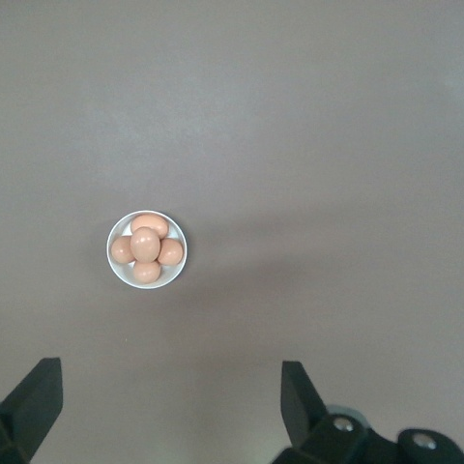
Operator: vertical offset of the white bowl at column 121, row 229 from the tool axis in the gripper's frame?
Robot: I'd say 1.7 centimeters up.
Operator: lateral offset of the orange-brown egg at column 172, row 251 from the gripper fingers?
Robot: It comes to 2.6 centimeters to the left.
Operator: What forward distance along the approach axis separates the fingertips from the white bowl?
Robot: 42.4 centimeters from the fingertips.
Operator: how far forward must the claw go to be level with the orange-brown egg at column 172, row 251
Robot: 39.4 centimeters.
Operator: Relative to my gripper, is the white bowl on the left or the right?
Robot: Left, that's it.
